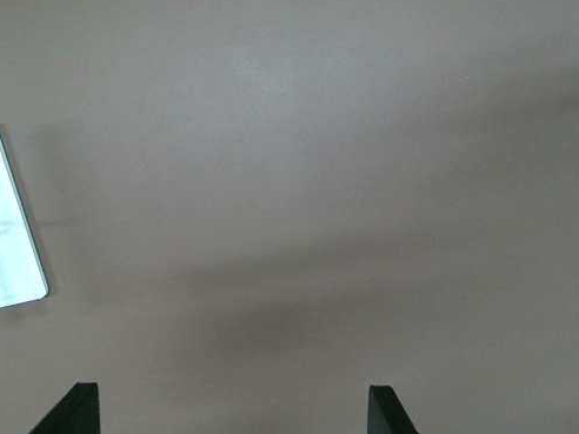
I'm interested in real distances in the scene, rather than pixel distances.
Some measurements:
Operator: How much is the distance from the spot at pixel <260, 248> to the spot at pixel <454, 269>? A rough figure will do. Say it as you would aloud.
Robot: two hundred fifty-seven millimetres
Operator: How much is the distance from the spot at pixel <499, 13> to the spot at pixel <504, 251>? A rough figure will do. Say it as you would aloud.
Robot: two hundred ninety-five millimetres
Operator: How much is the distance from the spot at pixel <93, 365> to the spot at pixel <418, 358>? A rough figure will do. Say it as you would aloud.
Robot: four hundred fifty millimetres
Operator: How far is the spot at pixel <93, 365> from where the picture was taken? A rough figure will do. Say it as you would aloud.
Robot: six hundred nineteen millimetres
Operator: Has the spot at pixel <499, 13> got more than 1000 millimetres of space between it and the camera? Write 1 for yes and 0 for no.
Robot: 0
